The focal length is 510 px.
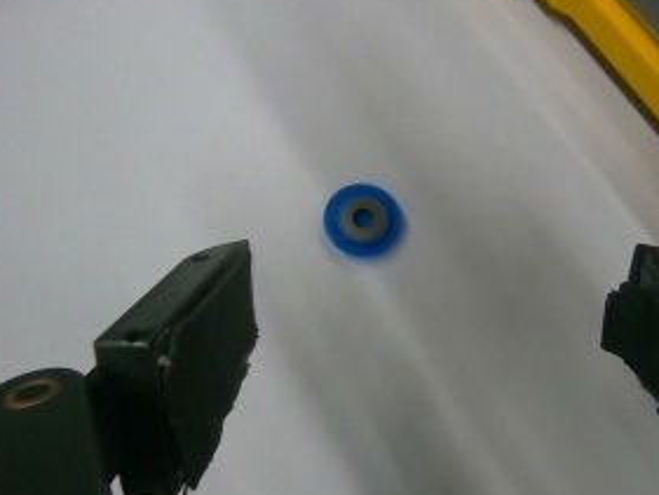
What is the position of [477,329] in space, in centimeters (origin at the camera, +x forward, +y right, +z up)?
(18.2, 5.4, -3.0)

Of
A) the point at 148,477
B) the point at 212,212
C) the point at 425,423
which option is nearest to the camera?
the point at 148,477

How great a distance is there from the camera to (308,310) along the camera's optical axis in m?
0.19

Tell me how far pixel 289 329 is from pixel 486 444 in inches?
3.12

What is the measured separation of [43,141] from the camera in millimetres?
208

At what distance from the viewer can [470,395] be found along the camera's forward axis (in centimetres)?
17.5

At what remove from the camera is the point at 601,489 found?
16.5 cm

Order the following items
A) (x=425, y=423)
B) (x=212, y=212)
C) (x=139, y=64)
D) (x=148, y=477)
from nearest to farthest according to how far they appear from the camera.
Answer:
1. (x=148, y=477)
2. (x=425, y=423)
3. (x=212, y=212)
4. (x=139, y=64)

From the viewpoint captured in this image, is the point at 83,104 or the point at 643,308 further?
the point at 83,104

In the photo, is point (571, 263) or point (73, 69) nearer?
point (571, 263)

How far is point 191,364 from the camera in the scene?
0.07 metres

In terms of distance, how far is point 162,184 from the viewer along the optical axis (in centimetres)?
20.2

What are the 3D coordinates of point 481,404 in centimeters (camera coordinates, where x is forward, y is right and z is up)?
(17.4, 5.4, -5.5)

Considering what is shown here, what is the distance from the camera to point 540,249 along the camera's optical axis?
7.52 inches

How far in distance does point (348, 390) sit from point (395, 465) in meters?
0.03

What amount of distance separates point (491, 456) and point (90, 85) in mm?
209

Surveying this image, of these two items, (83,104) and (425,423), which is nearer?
(425,423)

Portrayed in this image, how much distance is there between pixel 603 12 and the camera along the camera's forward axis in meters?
0.20

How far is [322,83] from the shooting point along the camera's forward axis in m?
0.21

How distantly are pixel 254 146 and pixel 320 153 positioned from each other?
0.03m

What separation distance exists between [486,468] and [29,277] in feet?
0.57

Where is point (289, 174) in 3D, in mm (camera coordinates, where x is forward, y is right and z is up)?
(203, -15, 28)

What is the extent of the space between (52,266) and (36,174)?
38 mm
